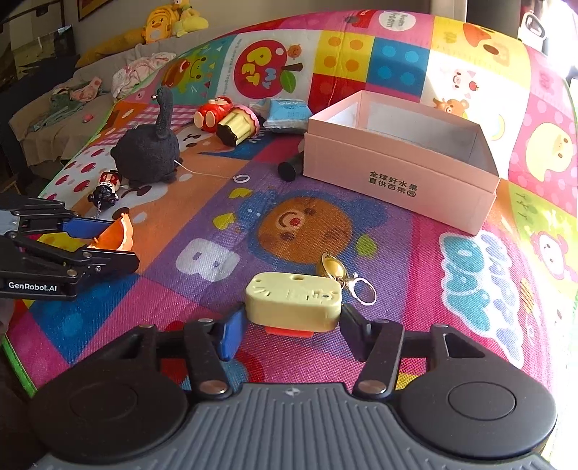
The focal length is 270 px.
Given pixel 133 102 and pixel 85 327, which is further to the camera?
pixel 133 102

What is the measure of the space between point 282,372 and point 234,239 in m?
0.121

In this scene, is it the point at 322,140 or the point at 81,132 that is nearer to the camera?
the point at 322,140

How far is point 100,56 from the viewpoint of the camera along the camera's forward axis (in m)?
1.171

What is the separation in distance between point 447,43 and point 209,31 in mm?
1151

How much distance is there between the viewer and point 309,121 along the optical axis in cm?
24.9

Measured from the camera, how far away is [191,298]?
182 mm

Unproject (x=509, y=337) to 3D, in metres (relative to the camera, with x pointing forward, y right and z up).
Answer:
(0.146, 0.166, -0.072)

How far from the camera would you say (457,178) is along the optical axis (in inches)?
8.16

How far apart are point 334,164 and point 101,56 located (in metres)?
2.069

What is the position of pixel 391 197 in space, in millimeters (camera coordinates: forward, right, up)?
(256, 99, 47)

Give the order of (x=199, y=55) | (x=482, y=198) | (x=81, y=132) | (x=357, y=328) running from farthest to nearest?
(x=81, y=132) > (x=199, y=55) > (x=482, y=198) > (x=357, y=328)

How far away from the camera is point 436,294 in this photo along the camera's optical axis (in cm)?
18.1

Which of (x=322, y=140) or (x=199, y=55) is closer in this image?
(x=322, y=140)

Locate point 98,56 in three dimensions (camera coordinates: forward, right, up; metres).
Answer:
(1.164, -1.382, 1.331)

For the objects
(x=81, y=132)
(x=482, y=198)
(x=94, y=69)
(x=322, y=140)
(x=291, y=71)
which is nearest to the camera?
(x=482, y=198)

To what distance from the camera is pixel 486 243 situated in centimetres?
22.0

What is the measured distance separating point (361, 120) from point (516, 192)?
1.015 feet

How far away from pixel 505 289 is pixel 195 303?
25.6 cm

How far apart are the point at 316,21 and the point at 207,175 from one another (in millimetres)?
395

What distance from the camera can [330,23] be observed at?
0.383m

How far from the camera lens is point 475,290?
18.1 centimetres

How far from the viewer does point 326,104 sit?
44.3 cm
